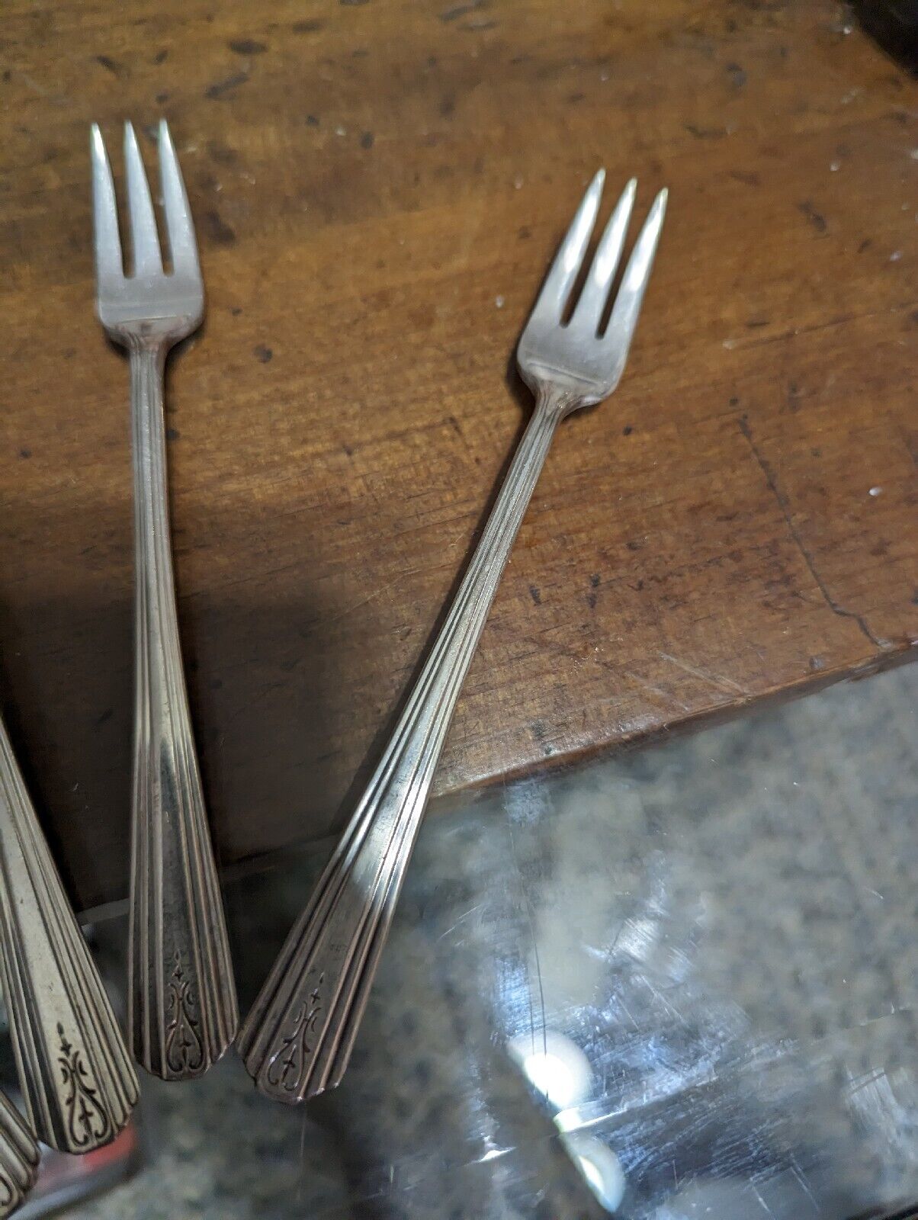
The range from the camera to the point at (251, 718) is 0.16 m.
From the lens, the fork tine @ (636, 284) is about 0.19 m away.
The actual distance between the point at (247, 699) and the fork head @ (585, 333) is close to 0.08 m.
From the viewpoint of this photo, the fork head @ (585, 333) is 0.18 m away.
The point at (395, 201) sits 0.19 m from the camera.
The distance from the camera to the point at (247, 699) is 0.16 m.
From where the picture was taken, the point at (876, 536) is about 0.18 m away.
